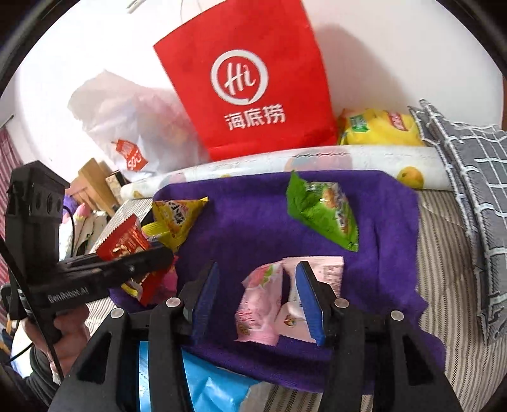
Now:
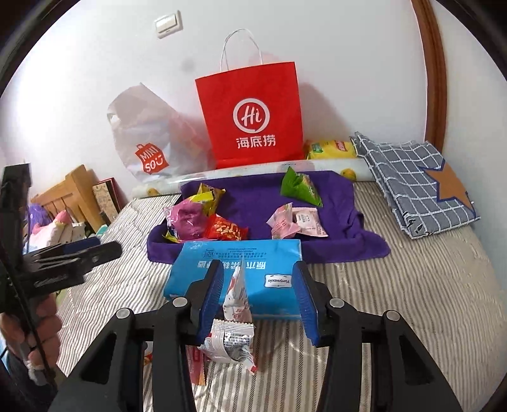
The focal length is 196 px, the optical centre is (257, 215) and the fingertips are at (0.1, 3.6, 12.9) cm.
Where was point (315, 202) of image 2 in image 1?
[344, 242]
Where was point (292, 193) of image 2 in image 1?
[302, 220]
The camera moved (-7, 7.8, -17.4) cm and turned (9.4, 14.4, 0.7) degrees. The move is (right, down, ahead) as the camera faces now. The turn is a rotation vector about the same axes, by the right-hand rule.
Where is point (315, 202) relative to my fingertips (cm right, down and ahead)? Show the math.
In image 1: (344, 242)
Lens distortion: small
Without the rotation = (344, 242) rotated by (-9.4, -14.4, -0.7) degrees = (292, 272)
Parallax in y = 272 - 202 = 70 px
Pixels from centre = 272 - 215 = 57 px
Depth = (focal length * move down - pixels from centre * move ahead) / parallax = (196 * 7.8 - 57 * (-17.4)) / 70 = (1528.8 - (-991.8)) / 70 = 2520.6 / 70 = 36.0 cm
Right of the camera ≈ 11.1 cm
Down from the camera ≈ -2.5 cm
Offset = (right, down, depth) - fingertips = (11.1, -2.5, 36.0) - (0.1, 3.6, 12.9) = (11.0, -6.1, 23.1) cm
Between the fingers? no
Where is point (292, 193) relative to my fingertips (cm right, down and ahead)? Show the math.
In image 1: (302, 220)
Lens distortion: small
Without the rotation = (302, 220) rotated by (-9.4, -14.4, -0.7) degrees = (252, 252)
Parallax in y = 252 - 193 = 59 px
Pixels from centre = 252 - 215 = 37 px
Depth = (focal length * move down - pixels from centre * move ahead) / parallax = (196 * 7.8 - 37 * (-17.4)) / 59 = (1528.8 - (-643.8)) / 59 = 2172.6 / 59 = 36.8 cm
Right of the camera ≈ 6.7 cm
Down from the camera ≈ -4.3 cm
Offset = (right, down, depth) - fingertips = (6.7, -4.3, 36.8) - (0.1, 3.6, 12.9) = (6.6, -7.9, 23.9) cm
Between the fingers? no
